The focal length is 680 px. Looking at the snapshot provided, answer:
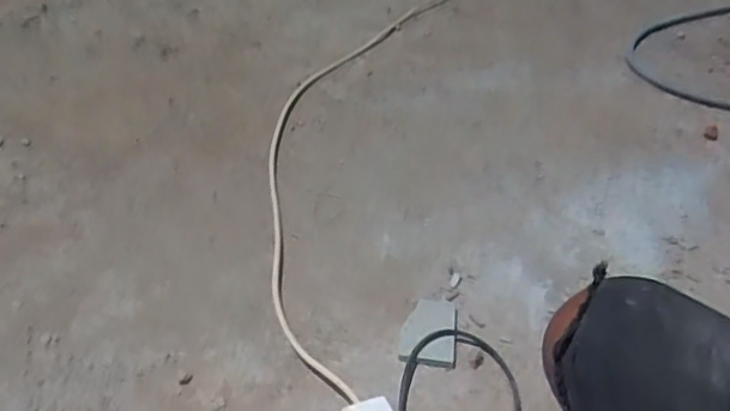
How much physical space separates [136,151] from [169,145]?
60 mm

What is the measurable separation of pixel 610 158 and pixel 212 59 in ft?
2.954

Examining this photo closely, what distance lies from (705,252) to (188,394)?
739 mm

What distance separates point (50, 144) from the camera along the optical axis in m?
1.237

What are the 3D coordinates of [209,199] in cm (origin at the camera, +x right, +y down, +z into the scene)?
(-25.8, -1.0, 112.2)

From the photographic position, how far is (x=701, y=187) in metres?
1.114

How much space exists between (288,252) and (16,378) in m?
0.386

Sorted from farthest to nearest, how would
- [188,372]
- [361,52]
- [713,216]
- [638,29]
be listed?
[361,52] > [638,29] > [713,216] > [188,372]

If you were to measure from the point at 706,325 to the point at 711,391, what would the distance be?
4.7 centimetres

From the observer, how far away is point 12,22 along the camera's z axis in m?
1.716

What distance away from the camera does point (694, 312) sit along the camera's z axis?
18.47 inches

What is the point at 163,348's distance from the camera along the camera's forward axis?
836mm

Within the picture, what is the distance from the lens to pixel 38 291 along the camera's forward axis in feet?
3.019

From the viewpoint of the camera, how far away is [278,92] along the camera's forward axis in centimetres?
145.7

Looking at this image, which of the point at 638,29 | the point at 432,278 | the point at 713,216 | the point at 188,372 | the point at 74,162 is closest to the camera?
the point at 188,372

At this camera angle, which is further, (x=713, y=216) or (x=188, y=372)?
(x=713, y=216)

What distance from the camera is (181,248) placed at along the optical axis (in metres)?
1.019

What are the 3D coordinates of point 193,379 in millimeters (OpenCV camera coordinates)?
(-204, 207, 804)

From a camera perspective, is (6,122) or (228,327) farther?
(6,122)

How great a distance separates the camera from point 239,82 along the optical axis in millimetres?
1495

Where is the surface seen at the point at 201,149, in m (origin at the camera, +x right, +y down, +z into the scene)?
(-0.298, -0.103, 1.239)

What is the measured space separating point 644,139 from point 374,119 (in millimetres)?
490

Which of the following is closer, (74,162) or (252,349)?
(252,349)
